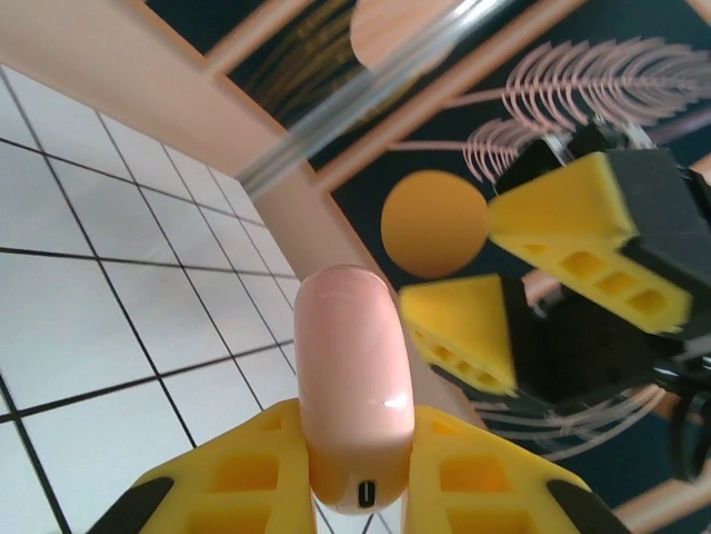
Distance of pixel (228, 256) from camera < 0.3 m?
no
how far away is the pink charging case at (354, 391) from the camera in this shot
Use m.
0.072 m
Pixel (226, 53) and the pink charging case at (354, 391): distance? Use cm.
56.6 cm
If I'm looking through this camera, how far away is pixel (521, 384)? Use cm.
19.4 cm
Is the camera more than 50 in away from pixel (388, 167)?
no
